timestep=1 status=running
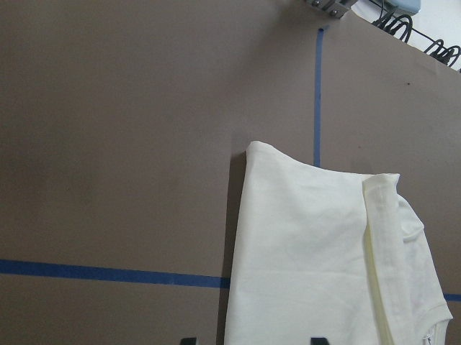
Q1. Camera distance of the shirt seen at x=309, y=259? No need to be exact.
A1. Approx. 15 inches.

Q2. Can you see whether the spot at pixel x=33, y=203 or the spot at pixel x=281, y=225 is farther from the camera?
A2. The spot at pixel x=281, y=225.

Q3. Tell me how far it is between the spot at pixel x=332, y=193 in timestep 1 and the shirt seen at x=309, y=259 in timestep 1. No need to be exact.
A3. Approx. 3 inches.

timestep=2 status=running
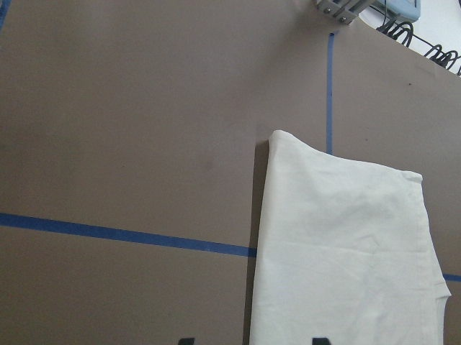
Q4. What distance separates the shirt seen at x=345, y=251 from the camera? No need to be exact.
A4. Approx. 17 inches.

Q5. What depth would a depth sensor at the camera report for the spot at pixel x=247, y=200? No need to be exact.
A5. Approx. 15 inches.

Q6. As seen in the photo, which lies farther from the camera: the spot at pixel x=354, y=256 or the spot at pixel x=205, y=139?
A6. The spot at pixel x=354, y=256.

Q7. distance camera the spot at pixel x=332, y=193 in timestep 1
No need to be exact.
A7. Approx. 16 inches.

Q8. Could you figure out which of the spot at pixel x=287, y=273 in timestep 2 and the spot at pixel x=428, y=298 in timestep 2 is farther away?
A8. The spot at pixel x=428, y=298 in timestep 2.

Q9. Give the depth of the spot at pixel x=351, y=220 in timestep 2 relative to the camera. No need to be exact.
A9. Approx. 18 inches.

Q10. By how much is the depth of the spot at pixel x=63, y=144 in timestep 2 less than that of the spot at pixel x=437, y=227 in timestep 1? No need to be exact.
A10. 7 inches.

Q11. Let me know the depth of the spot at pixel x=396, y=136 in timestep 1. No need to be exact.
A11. Approx. 19 inches.

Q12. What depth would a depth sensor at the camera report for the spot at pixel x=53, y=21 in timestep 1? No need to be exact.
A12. Approx. 12 inches.

